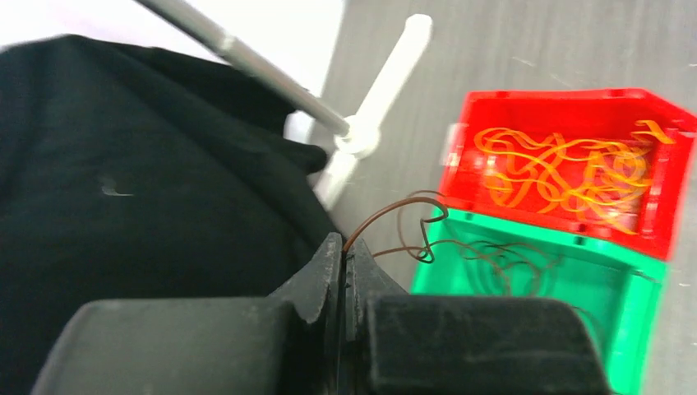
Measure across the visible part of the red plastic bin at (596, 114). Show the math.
Actual size ~ 11.8 cm
Edge pixels: (553, 228), (588, 91)
Apparent size = sqrt((588 - 553)**2 + (228 - 91)**2) = 141 px
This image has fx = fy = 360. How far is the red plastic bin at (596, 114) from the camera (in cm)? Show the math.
Depth = focal length * actual size / apparent size = 360 * 11.8 / 141 = 30.1 cm
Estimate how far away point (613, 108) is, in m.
0.288
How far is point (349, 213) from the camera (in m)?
0.501
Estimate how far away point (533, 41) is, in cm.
40.7
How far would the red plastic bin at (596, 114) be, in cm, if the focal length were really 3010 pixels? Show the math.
Depth = focal length * actual size / apparent size = 3010 * 11.8 / 141 = 251.9 cm
